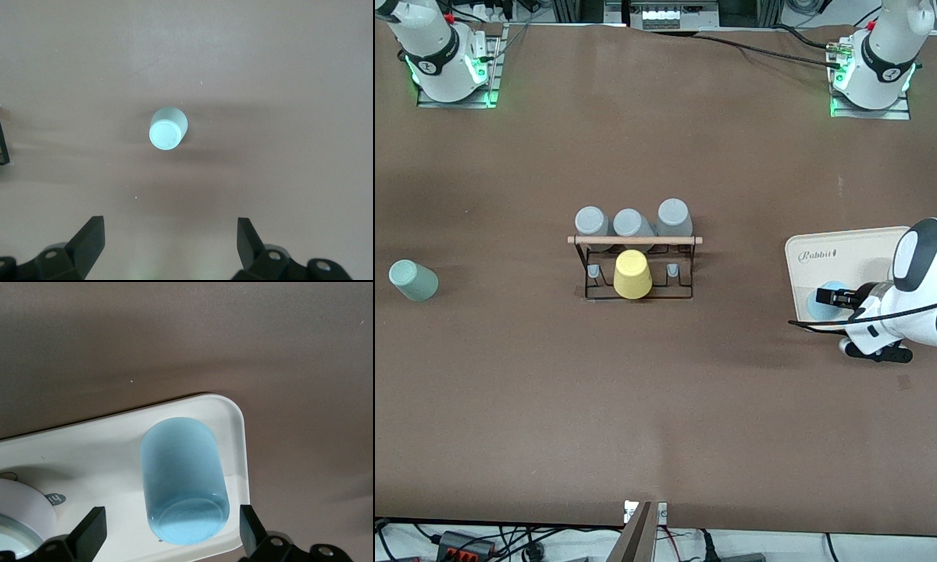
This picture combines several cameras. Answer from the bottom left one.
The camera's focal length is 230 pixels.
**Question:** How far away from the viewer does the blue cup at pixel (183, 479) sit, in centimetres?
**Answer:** I'd estimate 14.6 centimetres.

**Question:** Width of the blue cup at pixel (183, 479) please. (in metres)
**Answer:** Around 0.060 metres across.

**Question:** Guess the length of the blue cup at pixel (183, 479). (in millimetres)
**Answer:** Best guess, 102 millimetres.

